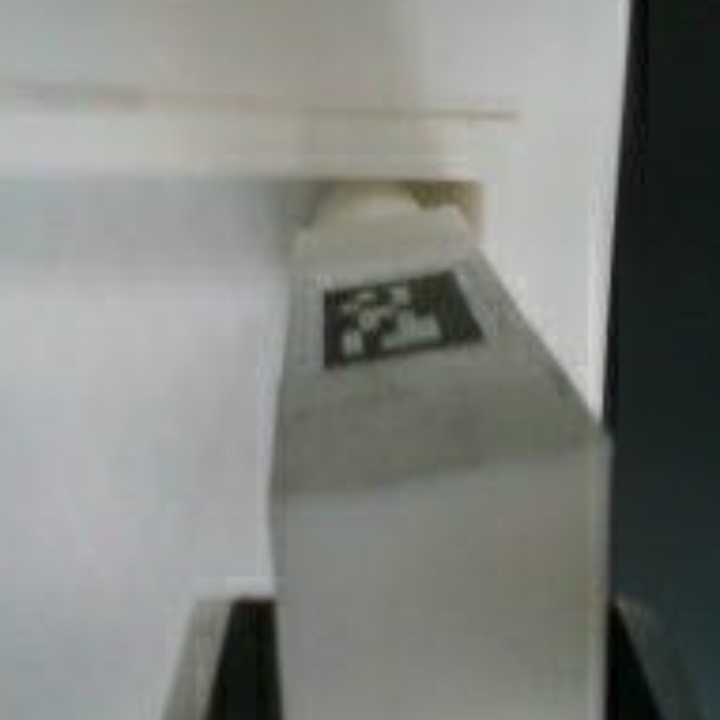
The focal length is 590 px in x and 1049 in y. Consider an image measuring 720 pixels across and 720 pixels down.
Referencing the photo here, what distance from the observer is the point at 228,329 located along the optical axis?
144mm

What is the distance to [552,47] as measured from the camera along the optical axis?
116 mm

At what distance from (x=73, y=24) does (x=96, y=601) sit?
3.22 inches

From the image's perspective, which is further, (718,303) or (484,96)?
(718,303)

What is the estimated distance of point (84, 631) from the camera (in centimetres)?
15.4

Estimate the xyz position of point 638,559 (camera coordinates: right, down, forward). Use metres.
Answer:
(0.079, 0.032, 0.168)

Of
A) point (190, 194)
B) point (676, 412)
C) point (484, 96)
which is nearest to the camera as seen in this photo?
point (484, 96)

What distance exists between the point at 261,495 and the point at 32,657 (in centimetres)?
6.2

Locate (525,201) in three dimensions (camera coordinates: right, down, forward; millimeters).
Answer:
(34, -18, 122)

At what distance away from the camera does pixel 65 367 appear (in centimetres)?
14.2

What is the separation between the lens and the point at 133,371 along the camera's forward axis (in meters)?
0.144

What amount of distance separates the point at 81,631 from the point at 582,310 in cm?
12.9

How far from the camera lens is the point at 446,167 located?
0.390 feet

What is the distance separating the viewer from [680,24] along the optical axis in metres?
0.143

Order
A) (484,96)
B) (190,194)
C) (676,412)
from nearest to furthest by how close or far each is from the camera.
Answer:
(484,96)
(190,194)
(676,412)

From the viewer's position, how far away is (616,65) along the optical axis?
11.7 cm

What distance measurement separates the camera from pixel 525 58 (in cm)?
11.6

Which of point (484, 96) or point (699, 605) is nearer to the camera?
point (484, 96)

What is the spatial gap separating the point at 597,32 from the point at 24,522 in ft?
0.473

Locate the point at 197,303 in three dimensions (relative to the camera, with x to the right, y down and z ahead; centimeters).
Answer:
(-3.8, -0.8, 14.2)

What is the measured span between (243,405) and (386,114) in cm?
5.7

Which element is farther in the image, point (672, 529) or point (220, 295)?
point (672, 529)
